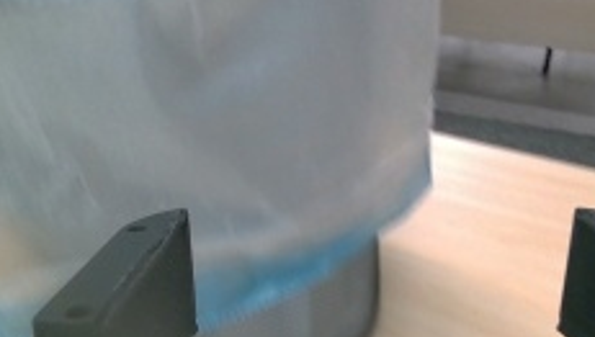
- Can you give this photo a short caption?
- A gripper's dark fingers close to a grey container draped with a translucent plastic bag.
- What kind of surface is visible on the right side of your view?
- A light wood surface
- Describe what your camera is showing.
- A blurry close-up shows a translucent whitish plastic bag with a bluish edge hanging over a grey container on a light wood surface, with dark gripper fingers at both sides and a grey area in the background.
- For this image, is the lined bin near (171, 119) less than 300 mm away from the camera? Yes or no?
- yes
- Estimate the camera's range to point (145, 232). Report lengths in millimetres. A rough figure will do. Answer in a sentence.
- In this image, the depth of point (145, 232) is roughly 92 mm.
